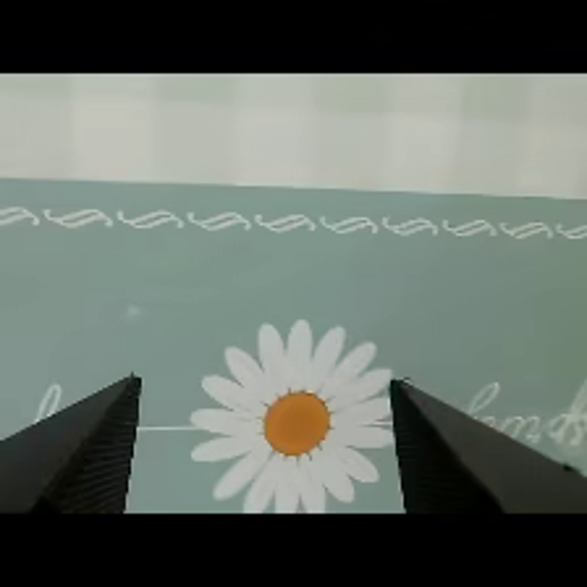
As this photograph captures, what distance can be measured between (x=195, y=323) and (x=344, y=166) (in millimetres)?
113

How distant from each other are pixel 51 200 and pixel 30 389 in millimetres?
96

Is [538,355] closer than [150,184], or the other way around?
[150,184]

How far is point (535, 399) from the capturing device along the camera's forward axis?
1.245 feet

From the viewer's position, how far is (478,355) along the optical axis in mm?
366

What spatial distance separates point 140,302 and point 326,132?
0.128 meters

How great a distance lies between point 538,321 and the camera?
0.368 m

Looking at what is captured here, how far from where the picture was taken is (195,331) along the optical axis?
1.082 ft

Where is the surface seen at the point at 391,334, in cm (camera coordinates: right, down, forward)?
(6.6, 1.7, 35.2)

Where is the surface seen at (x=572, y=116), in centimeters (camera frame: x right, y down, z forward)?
(16.3, -10.2, 34.3)

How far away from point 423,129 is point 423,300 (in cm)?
9.2

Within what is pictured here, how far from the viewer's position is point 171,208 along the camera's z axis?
0.314m

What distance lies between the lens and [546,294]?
36.6cm

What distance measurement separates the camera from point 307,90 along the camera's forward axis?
31.3 cm

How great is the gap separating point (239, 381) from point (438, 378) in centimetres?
11.6

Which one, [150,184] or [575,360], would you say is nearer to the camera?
[150,184]

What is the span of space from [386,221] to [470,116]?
0.070 metres

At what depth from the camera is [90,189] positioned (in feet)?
0.999

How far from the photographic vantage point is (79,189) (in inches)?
11.95

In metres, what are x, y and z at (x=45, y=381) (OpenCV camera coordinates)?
(-0.115, 0.039, 0.319)
